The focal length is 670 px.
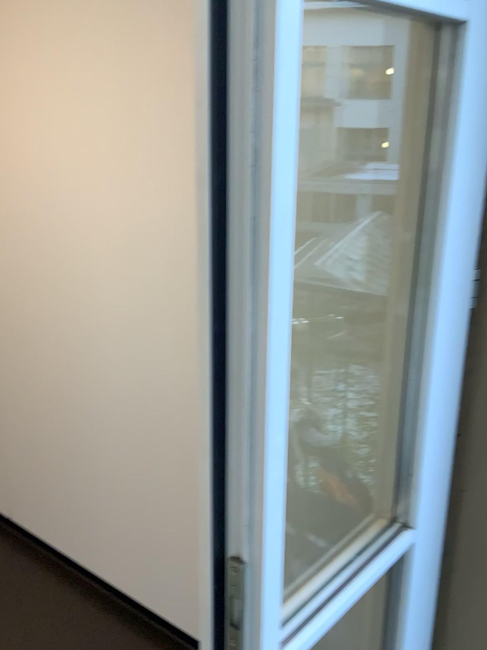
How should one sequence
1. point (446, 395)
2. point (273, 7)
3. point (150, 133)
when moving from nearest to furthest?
point (273, 7), point (446, 395), point (150, 133)

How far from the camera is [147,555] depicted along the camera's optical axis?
6.92 feet

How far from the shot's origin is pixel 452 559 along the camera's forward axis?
124 centimetres

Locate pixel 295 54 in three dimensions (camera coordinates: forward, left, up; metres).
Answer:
(0.63, -0.05, 0.26)

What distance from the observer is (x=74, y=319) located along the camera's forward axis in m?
2.03

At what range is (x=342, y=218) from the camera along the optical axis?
131 centimetres

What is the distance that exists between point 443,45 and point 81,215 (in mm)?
1244

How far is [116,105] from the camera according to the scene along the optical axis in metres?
1.70

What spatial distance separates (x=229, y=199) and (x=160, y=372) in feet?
4.07

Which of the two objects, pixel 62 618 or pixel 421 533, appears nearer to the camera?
pixel 421 533

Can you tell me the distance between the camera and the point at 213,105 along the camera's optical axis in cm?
61

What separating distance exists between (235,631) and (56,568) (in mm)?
1851

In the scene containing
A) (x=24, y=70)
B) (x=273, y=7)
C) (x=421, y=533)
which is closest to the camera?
(x=273, y=7)

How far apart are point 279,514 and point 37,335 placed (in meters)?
1.56

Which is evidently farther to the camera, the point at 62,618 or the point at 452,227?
the point at 62,618

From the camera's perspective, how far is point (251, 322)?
677 millimetres

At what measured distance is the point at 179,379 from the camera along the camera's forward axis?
5.88ft

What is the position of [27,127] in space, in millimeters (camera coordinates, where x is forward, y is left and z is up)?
(1950, 624, 573)

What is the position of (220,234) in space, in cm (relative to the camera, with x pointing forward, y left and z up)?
(65, 2, 9)

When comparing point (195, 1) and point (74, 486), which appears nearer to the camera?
point (195, 1)

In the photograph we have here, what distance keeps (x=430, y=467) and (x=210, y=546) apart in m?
0.53

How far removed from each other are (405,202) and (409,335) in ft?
0.67

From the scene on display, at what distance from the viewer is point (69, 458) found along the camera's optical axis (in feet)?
7.35
